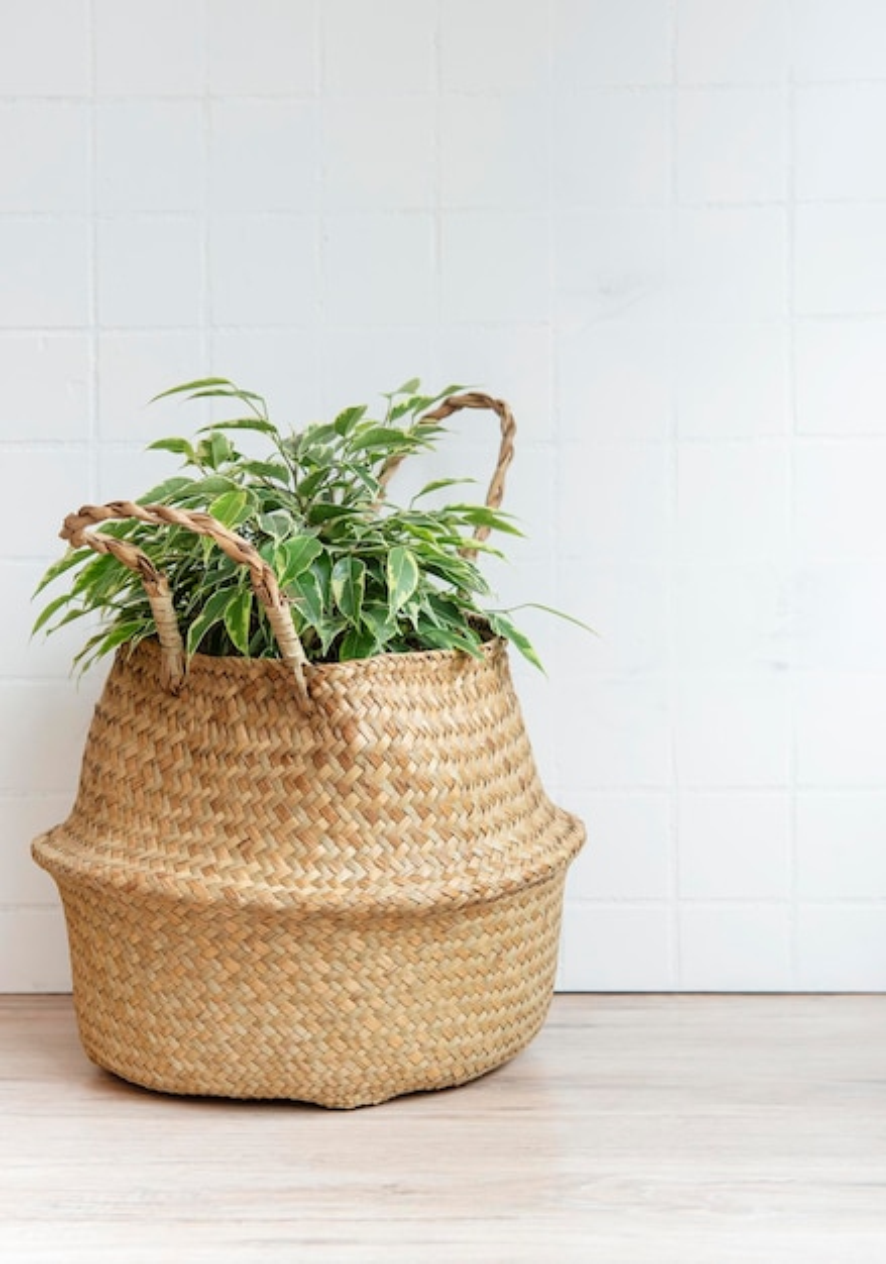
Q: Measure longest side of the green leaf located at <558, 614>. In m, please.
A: 0.065 m
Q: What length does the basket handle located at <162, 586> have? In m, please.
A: 0.139 m
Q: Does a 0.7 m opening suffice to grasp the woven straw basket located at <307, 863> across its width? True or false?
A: true
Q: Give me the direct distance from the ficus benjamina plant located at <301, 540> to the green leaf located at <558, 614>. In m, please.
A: 0.205 m
